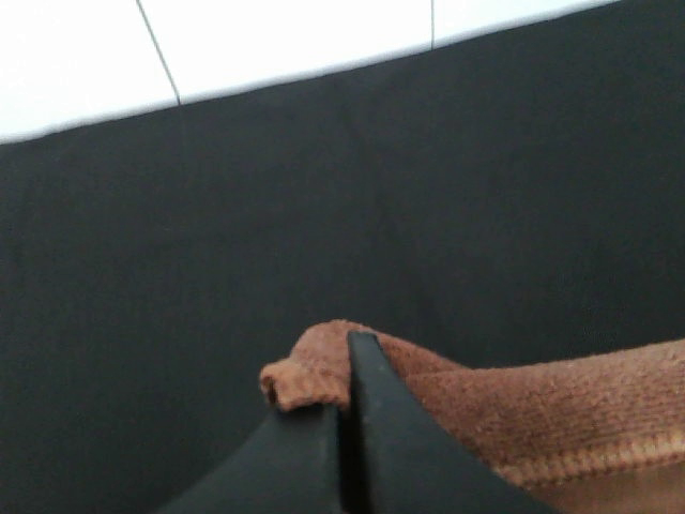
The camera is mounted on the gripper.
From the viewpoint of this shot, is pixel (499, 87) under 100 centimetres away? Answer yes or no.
Yes
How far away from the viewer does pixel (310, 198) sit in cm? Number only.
52.6
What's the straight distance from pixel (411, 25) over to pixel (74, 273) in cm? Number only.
47.4
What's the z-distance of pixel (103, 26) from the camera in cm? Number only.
58.2
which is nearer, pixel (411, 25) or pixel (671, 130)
pixel (671, 130)
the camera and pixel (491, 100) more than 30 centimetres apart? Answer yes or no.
Yes
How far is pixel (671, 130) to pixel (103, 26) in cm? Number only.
59.3
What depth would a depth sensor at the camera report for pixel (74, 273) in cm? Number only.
51.5
